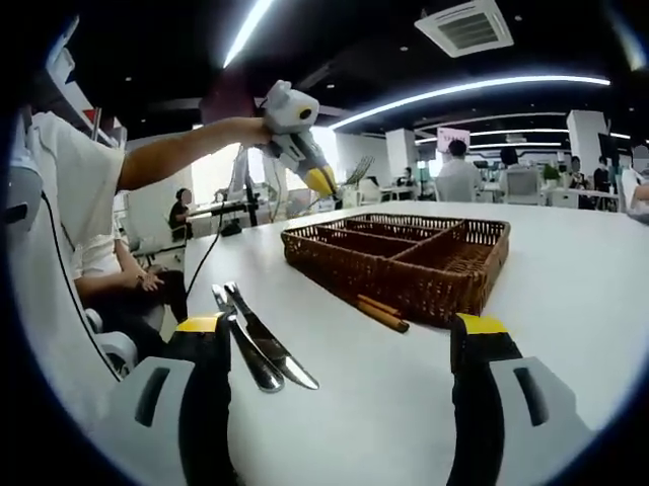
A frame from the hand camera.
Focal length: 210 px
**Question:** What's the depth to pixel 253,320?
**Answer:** Its depth is about 19.5 cm.

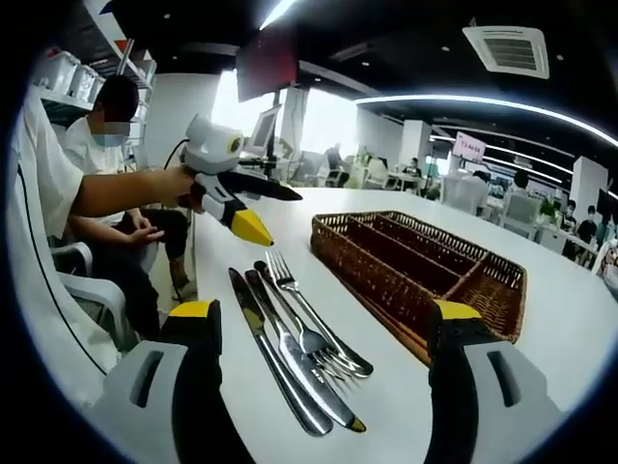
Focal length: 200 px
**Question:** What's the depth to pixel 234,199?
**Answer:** Its depth is about 22.1 cm.

